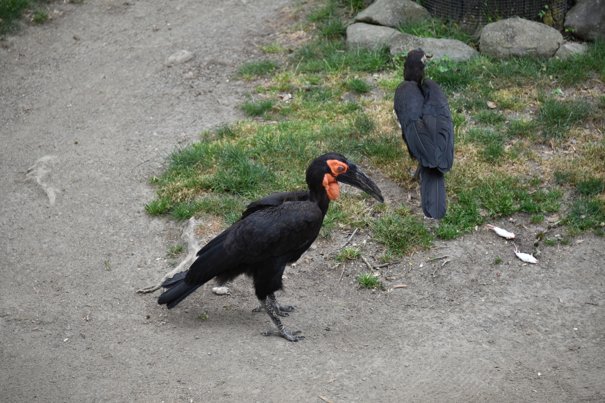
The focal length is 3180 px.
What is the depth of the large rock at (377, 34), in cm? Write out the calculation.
Edge pixels: (346, 30), (400, 33)
Actual span: about 22.5 cm
Apparent span = sqrt((400 - 346)^2 + (33 - 30)^2) = 54 px
Distance = focal length * actual span / apparent span = 3180 * 22.5 / 54 = 1325.0 cm
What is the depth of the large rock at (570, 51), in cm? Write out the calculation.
Edge pixels: (554, 55), (586, 46)
Actual span: about 13.9 cm
Apparent span = sqrt((586 - 554)^2 + (55 - 46)^2) = 33 px
Distance = focal length * actual span / apparent span = 3180 * 13.9 / 33 = 1339.5 cm
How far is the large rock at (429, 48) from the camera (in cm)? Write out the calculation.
Edge pixels: (388, 42), (478, 54)
Actual span: about 37.5 cm
Apparent span = sqrt((478 - 388)^2 + (54 - 42)^2) = 91 px
Distance = focal length * actual span / apparent span = 3180 * 37.5 / 91 = 1310.4 cm
